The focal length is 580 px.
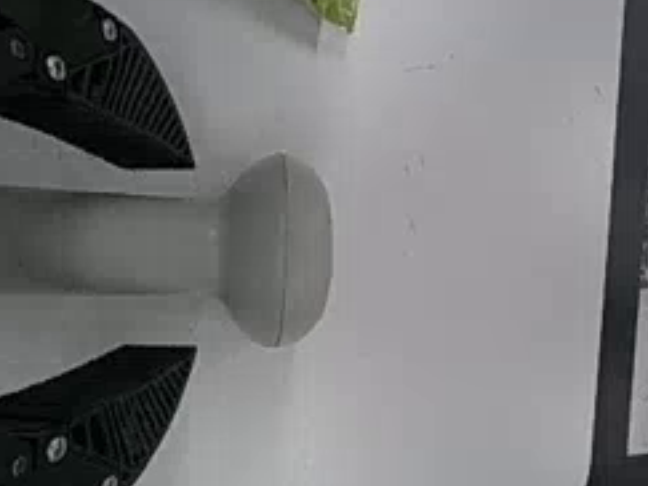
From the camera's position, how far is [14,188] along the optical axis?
20.0 centimetres

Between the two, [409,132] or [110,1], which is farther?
[409,132]

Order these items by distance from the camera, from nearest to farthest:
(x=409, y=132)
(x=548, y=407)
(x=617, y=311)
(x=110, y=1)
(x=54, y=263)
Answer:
(x=54, y=263), (x=110, y=1), (x=409, y=132), (x=548, y=407), (x=617, y=311)

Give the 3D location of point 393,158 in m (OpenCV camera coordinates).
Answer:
(0.037, -0.044, 0.306)

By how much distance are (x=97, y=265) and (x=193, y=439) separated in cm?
9.0

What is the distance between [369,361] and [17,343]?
158 millimetres

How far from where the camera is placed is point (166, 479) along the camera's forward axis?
235 millimetres

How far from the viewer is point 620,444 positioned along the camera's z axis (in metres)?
1.962

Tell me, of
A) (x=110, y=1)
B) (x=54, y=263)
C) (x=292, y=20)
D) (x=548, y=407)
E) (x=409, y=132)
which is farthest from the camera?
(x=548, y=407)

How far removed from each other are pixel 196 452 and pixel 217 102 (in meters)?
0.145

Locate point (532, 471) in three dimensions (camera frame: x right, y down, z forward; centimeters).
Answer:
(14.3, 15.7, 38.3)

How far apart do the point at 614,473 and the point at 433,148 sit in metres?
2.069

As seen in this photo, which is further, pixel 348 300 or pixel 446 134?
pixel 446 134

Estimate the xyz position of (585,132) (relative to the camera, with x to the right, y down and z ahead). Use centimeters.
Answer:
(19.7, -8.4, 42.1)

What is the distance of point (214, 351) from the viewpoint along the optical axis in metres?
0.247

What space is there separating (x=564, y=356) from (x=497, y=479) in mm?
103

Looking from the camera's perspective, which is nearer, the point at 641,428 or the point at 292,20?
the point at 292,20

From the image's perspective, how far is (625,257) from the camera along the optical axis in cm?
198.9

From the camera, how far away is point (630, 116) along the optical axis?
6.641 feet

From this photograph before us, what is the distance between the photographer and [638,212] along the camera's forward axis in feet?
6.755

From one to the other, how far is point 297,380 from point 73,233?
0.123 meters

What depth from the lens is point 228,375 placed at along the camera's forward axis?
0.823ft

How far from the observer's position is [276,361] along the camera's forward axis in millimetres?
264
